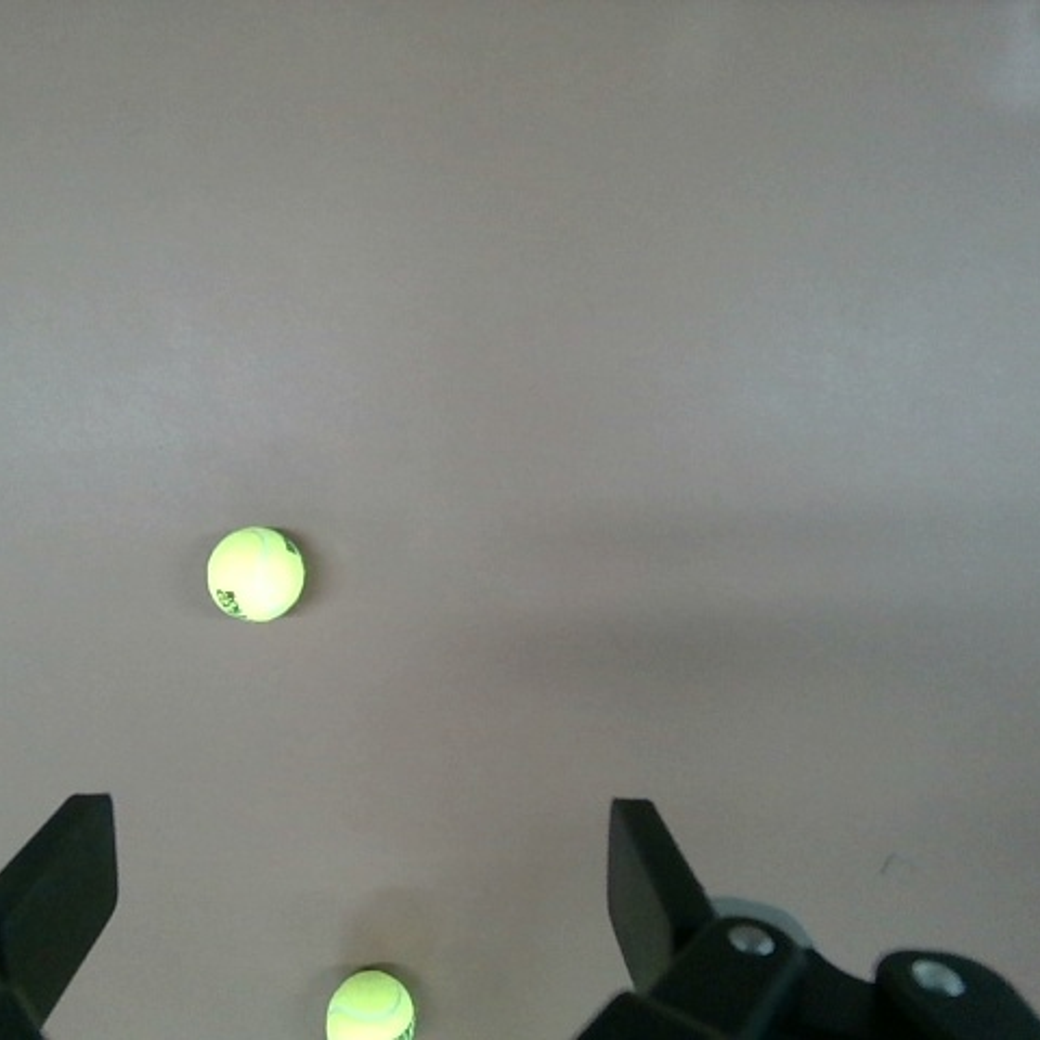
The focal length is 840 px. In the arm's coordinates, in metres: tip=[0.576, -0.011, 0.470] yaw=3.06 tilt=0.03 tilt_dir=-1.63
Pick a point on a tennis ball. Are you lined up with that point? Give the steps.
Tennis ball: at (256, 562)
Going straight down, the gripper lands at: (402, 578)
Error right in the image ≈ -0.099 m
Error up in the image ≈ 0.019 m
Image right, in the arm's axes = (cos(yaw), sin(yaw)) = (cos(3.06), sin(3.06)) = (-0.997, 0.082)
Image up, in the arm's axes = (-sin(yaw), cos(yaw)) = (-0.082, -0.997)
Move = error right * image right + error up * image up = -0.099 * (-0.997, 0.082) + 0.019 * (-0.082, -0.997) = (0.097, -0.027) m
Goal = tip + move = (0.576, -0.011) + (0.097, -0.027) = (0.673, -0.038) m
Length of the move = sqrt(0.097^2 + (-0.027)^2) = 0.101 m
Lined up (within 0.02 m)? 0.101 >= 0.02, so no
